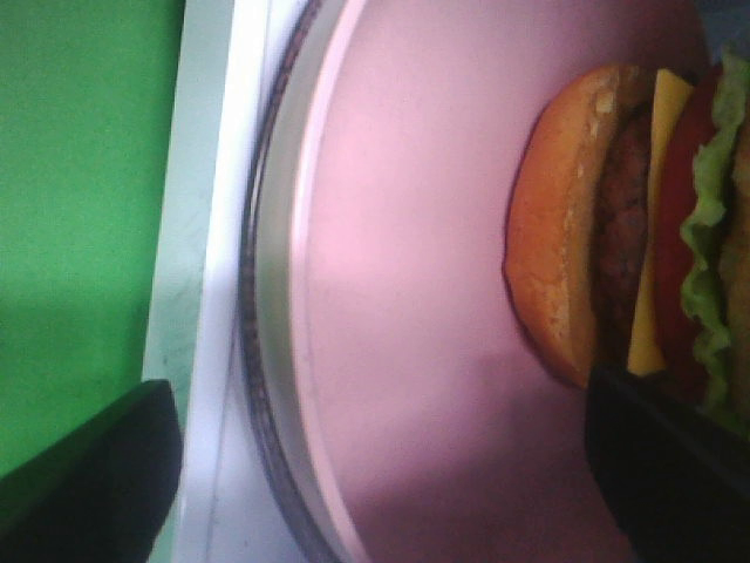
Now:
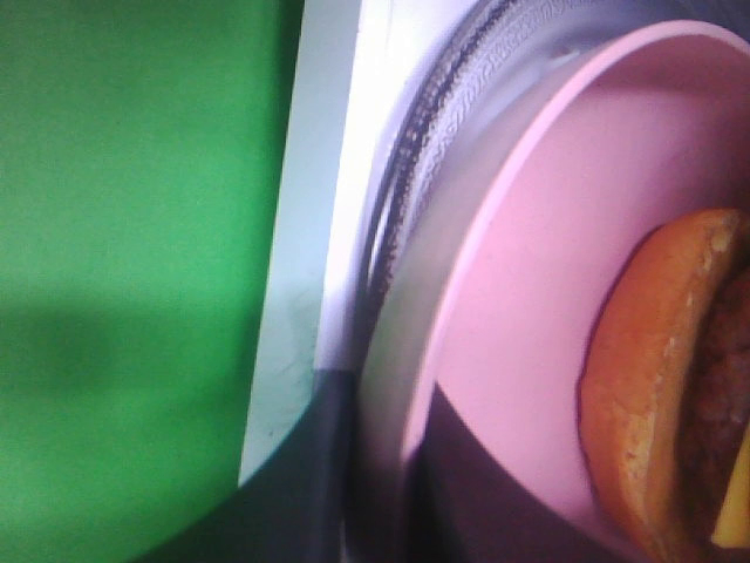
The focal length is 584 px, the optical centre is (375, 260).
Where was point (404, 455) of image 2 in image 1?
moved
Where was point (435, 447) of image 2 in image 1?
on the gripper
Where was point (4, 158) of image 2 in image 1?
out of view
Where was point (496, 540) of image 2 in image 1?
on the gripper
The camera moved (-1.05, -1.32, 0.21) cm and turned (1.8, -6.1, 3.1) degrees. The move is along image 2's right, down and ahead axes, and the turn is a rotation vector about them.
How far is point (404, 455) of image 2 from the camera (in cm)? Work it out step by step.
Match in image 1: it moved, so can't triangulate
Estimated depth ≈ 8.9 cm
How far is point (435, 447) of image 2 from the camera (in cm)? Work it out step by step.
Match in image 1: it moves with the camera, so can't triangulate
Estimated depth ≈ 8.7 cm
